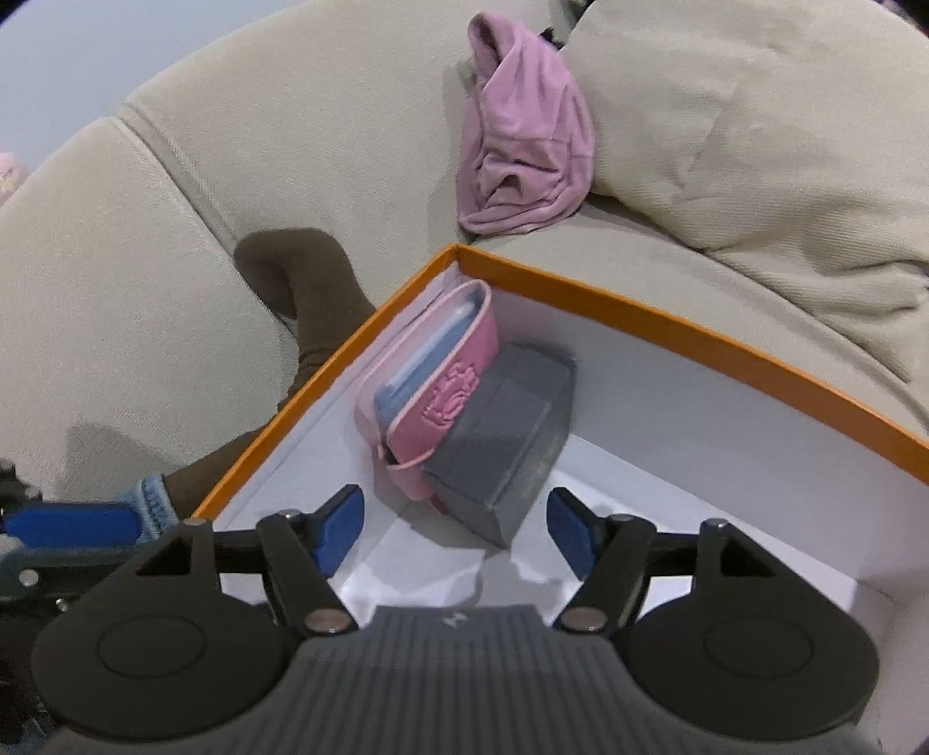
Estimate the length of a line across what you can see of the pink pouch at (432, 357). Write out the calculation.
Actual span ≈ 7.8 cm
Edge pixels: (385, 460), (470, 279)
Apparent span = √((470 − 385)² + (460 − 279)²) = 200 px
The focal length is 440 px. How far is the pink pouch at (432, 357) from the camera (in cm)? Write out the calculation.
Distance from the camera = focal length × actual span / apparent span = 440 × 7.8 / 200 = 17.2 cm
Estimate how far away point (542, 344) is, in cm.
17.6
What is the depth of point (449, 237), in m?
0.388
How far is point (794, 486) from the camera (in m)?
0.135
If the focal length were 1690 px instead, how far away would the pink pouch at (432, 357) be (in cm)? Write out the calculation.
Distance from the camera = focal length × actual span / apparent span = 1690 × 7.8 / 200 = 65.9 cm
